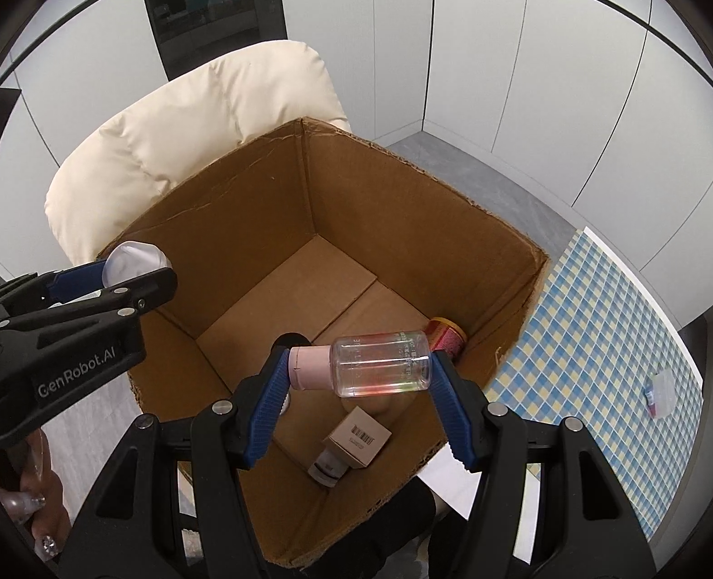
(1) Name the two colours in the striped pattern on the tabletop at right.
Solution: It's checkered, not striped; blue and cream
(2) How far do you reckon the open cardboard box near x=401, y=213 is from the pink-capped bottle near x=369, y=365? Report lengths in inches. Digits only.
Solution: 7.9
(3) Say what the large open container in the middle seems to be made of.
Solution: Brown corrugated cardboard
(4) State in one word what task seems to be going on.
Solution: Sorting
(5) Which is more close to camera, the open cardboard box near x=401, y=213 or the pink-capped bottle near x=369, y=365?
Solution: pink-capped bottle
